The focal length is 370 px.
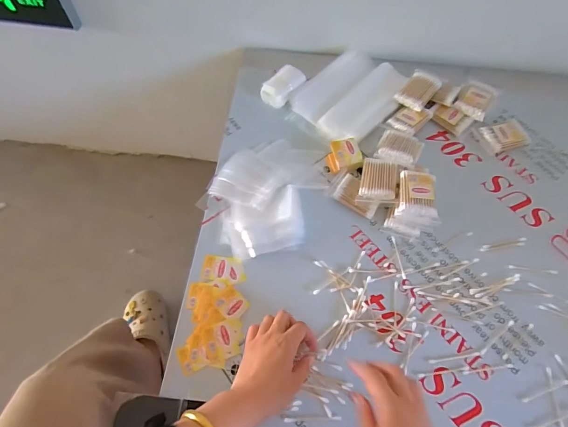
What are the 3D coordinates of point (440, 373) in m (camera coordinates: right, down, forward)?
(0.211, 0.215, 0.495)

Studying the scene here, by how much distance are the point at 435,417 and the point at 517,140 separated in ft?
1.575

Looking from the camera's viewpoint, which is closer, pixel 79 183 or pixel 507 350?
pixel 507 350

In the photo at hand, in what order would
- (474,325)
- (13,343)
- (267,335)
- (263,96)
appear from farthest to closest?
(13,343) > (263,96) > (474,325) > (267,335)

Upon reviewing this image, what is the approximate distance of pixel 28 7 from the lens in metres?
0.729

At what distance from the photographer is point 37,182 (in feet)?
3.423

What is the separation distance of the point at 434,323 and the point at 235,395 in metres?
0.298

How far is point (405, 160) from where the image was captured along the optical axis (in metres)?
0.595

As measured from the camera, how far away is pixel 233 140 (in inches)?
26.23

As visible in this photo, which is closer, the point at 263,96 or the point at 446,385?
the point at 446,385

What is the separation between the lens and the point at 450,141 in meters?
0.663

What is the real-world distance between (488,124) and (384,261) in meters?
0.350

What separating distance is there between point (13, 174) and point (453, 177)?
3.738 feet

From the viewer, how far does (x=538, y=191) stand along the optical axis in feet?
2.027

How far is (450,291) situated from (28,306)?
3.219 ft

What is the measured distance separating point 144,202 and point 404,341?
85.6 centimetres

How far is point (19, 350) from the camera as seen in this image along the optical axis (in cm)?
89.1

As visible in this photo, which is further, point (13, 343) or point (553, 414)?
point (13, 343)

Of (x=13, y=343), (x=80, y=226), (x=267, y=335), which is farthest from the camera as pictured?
(x=80, y=226)

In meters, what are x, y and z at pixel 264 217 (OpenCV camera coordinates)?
(-0.031, 0.007, 0.580)

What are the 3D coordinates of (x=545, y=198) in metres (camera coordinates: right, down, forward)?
(0.436, -0.024, 0.611)

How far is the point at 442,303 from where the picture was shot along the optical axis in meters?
0.531

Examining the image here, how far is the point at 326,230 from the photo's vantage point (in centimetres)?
57.8
